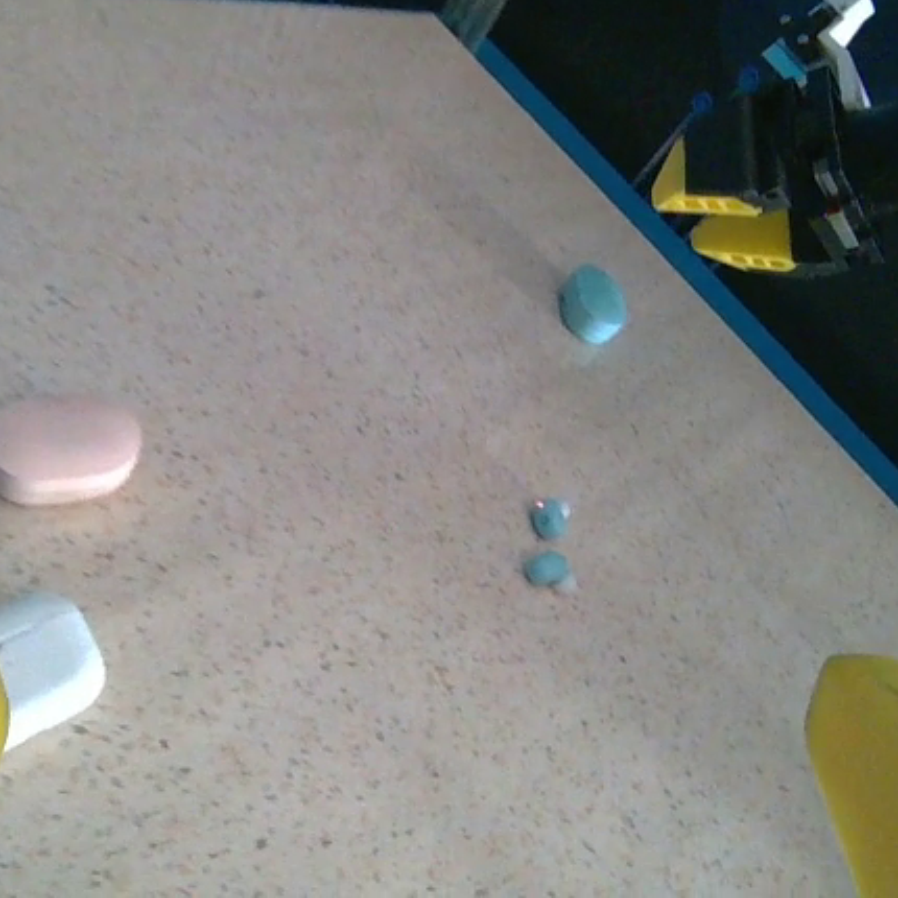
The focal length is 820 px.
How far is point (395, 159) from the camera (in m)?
0.60
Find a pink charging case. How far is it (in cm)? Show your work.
Pixel: (55, 450)
Opposite edges: (61, 397), (61, 504)
Apparent size = 504 − 397 = 107 px
Physical size ≈ 4.3 cm
Distance = focal length × physical size ÷ apparent size = 820 × 4.3 ÷ 107 = 33.0 cm
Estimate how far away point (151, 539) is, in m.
0.33
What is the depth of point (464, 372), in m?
0.49
